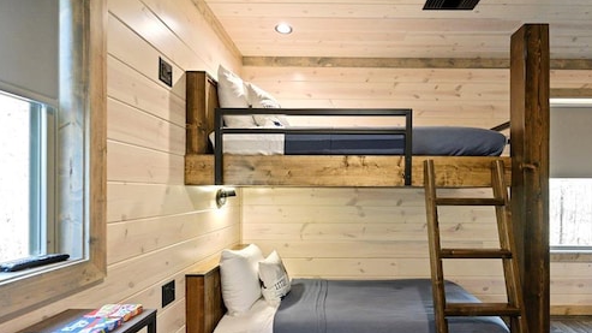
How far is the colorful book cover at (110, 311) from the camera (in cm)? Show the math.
Opposite edges: (89, 312), (140, 313)
True size ≈ 17.8 cm
Apparent size = √((140 - 89)² + (313 - 312)²) = 51 px
Focal length ≈ 380 px
Distance = focal length · true size / apparent size = 380 · 17.8 / 51 = 132.6 cm
